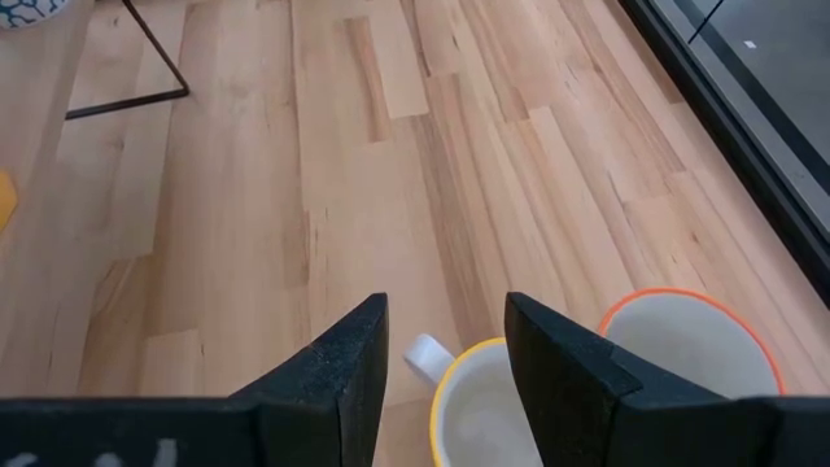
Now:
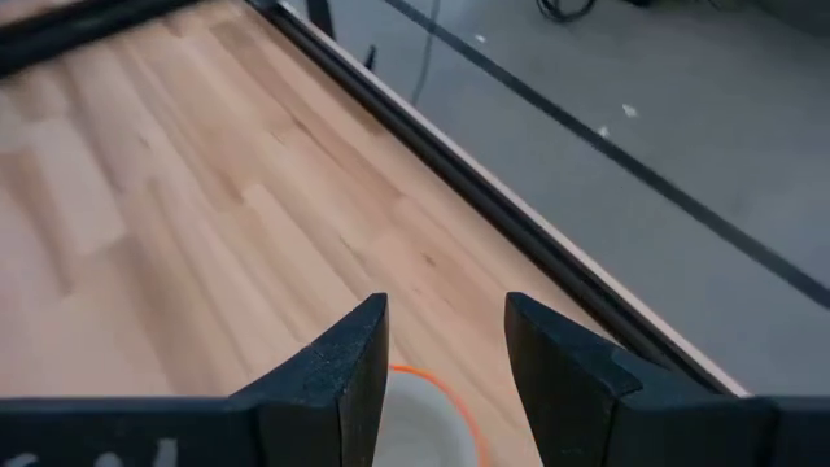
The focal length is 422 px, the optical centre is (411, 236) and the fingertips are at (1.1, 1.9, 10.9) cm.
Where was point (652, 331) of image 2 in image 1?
out of view
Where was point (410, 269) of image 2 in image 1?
[672, 236]
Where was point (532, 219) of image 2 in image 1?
[823, 227]
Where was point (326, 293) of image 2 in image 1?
[586, 228]
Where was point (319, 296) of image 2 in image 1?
[579, 228]
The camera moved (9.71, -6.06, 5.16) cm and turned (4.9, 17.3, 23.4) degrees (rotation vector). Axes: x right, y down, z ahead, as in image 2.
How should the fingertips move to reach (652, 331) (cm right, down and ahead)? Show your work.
In image 1: out of view, so can't triangulate
Estimated depth ≈ 31.1 cm
Right of the camera ≈ 18.0 cm
Down from the camera ≈ 7.1 cm
Offset = (right, down, depth) − fingertips = (18.0, 7.1, 31.1) − (1.1, 1.9, 10.9) = (16.9, 5.2, 20.2) cm
Between the fingers? no
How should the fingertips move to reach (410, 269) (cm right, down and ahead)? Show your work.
In image 1: (672, 236)
Lens distortion: small
Without the rotation = (672, 236) rotated by (-4.9, -17.3, -23.4) degrees = (510, 202)
Disparity in x = 510 − 410 = 100 px
Pixels from centre = 510 − 411 = 99 px
Depth = (focal length × move right − pixels from centre × move ahead) / disparity = (422 × 9.71 − 99 × 5.16) / 100 = (4097.62 − 510.84) / 100 = 3586.78 / 100 = 35.9 cm
Right of the camera = (x − centre x) × depth / focal length = (410 − 411) × 35.9 / 422 = -0.1 cm
Down from the camera = (y − centre y) × depth / focal length = (269 − 236) × 35.9 / 422 = 2.8 cm
Offset = (right, down, depth) − fingertips = (-0.1, 2.8, 35.9) − (1.1, 1.9, 10.9) = (-1.2, 0.9, 25.0) cm
Between the fingers? no
